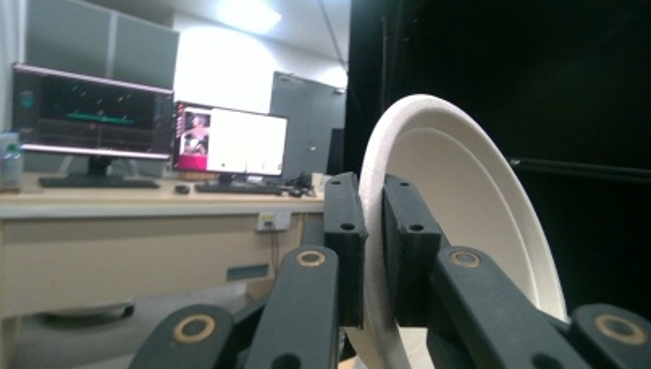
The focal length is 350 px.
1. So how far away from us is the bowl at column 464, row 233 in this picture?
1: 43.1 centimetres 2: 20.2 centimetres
2
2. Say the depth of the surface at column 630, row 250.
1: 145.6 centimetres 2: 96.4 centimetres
2
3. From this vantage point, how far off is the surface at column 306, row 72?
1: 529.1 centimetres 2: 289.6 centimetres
1
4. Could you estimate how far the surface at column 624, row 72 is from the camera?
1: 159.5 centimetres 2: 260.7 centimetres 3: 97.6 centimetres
3
